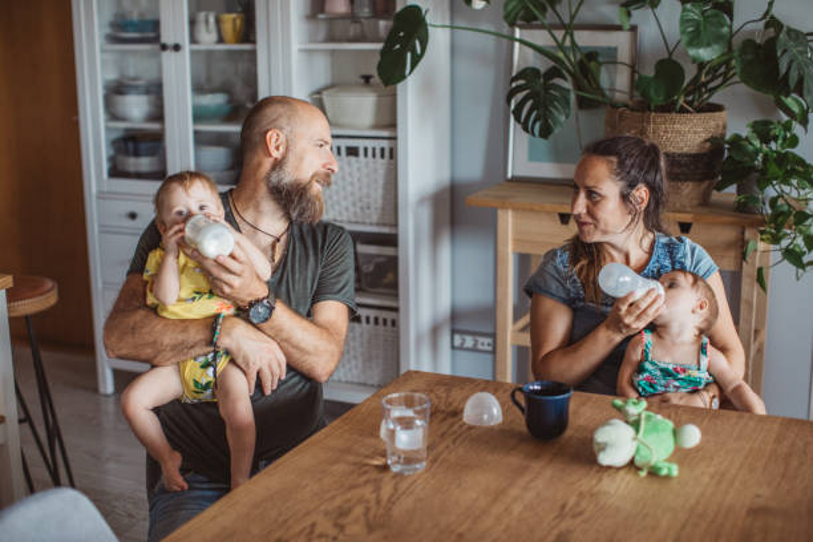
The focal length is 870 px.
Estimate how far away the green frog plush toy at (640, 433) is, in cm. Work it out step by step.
Endpoints: (594, 432), (679, 473)
True size ~ 13.9 cm
Size in the image = sqrt((679 - 594)**2 + (473 - 432)**2) = 94 px
Depth = focal length * true size / size in the image = 870 * 13.9 / 94 = 128.6 cm
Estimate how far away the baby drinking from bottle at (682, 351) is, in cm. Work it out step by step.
Endpoints: (617, 394), (756, 394)
True size ~ 28.7 cm
Size in the image = 756 - 617 = 139 px
Depth = focal length * true size / size in the image = 870 * 28.7 / 139 = 179.6 cm
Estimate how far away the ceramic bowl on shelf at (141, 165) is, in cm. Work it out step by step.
Endpoints: (114, 163), (163, 165)
True size ~ 20.2 cm
Size in the image = sqrt((163 - 114)**2 + (165 - 163)**2) = 49 px
Depth = focal length * true size / size in the image = 870 * 20.2 / 49 = 358.7 cm
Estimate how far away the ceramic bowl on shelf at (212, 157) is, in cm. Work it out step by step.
Endpoints: (195, 158), (233, 158)
True size ~ 14.9 cm
Size in the image = 233 - 195 = 38 px
Depth = focal length * true size / size in the image = 870 * 14.9 / 38 = 341.1 cm
